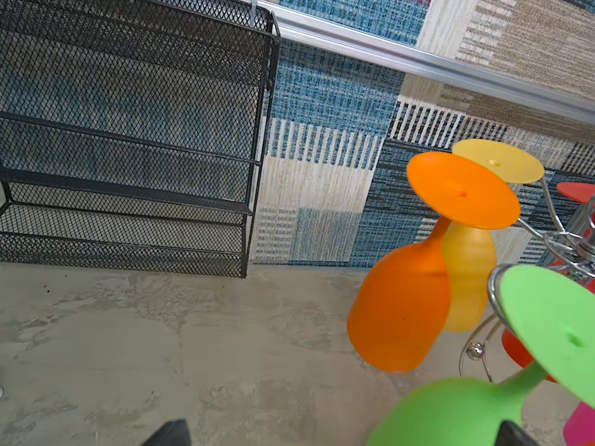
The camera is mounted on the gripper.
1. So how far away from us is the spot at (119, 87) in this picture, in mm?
510
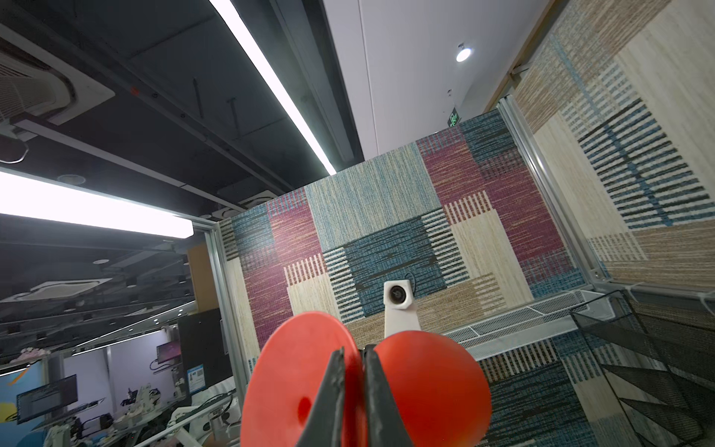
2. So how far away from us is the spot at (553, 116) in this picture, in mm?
629
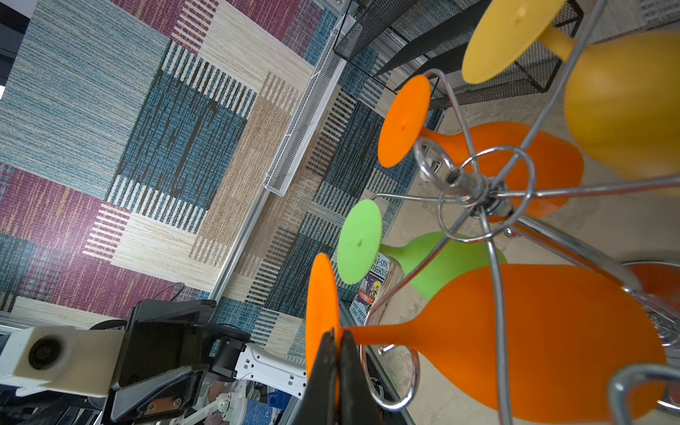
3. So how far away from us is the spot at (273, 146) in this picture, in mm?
677
